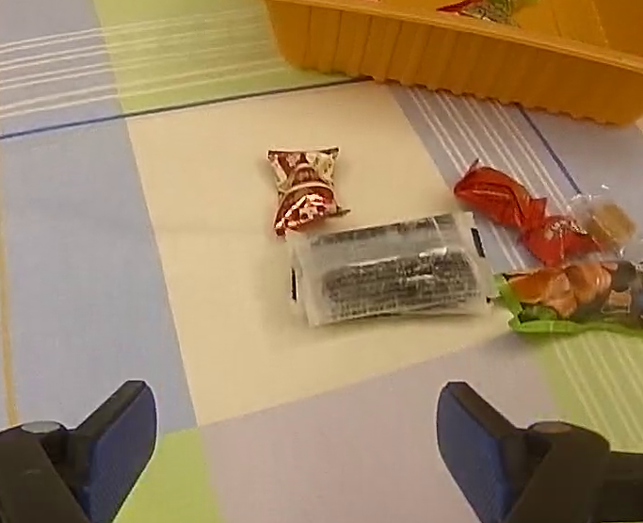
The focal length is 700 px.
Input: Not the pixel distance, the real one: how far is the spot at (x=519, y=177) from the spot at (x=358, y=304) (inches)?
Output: Estimated: 5.3 in.
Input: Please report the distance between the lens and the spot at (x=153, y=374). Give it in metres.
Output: About 0.273 m from the camera.
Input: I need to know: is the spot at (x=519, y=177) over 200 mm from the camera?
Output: Yes.
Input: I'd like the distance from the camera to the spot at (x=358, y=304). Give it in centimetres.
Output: 28.8 cm from the camera.
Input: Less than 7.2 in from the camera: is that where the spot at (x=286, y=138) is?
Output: No.
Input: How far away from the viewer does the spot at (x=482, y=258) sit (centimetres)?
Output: I'd estimate 31.0 cm.
